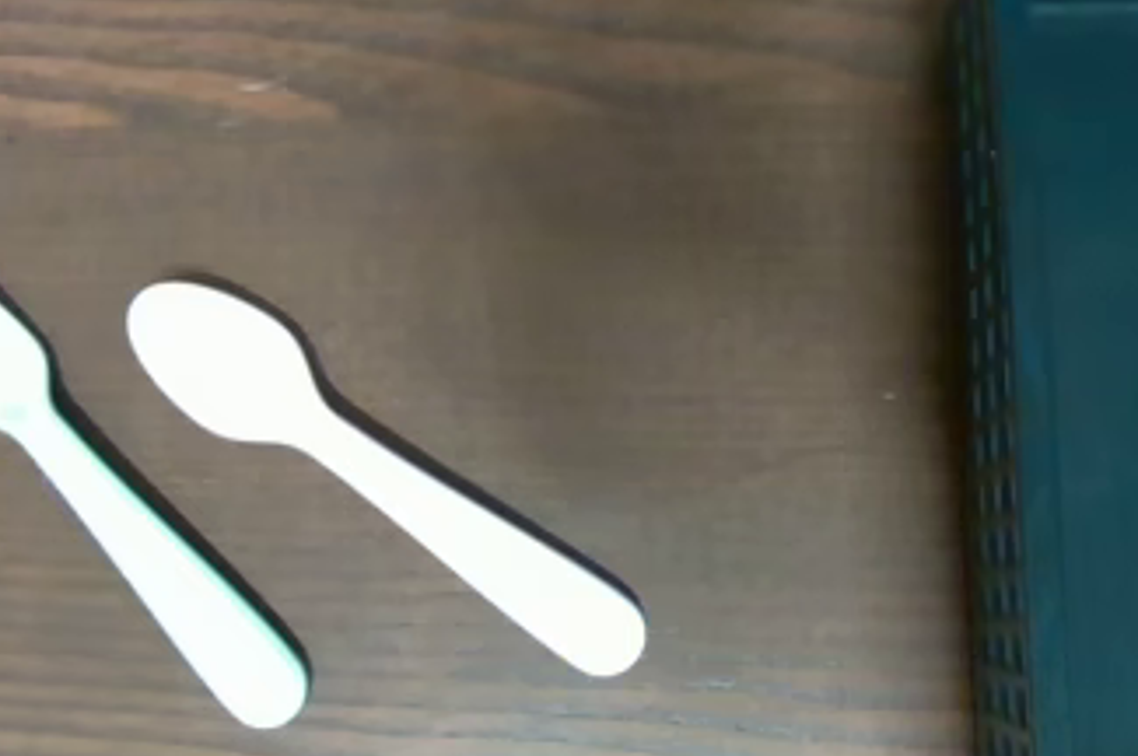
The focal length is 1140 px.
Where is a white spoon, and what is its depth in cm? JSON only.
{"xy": [222, 355], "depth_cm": 30.5}
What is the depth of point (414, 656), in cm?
30.2
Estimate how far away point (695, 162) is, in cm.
31.2
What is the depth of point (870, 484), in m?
0.306
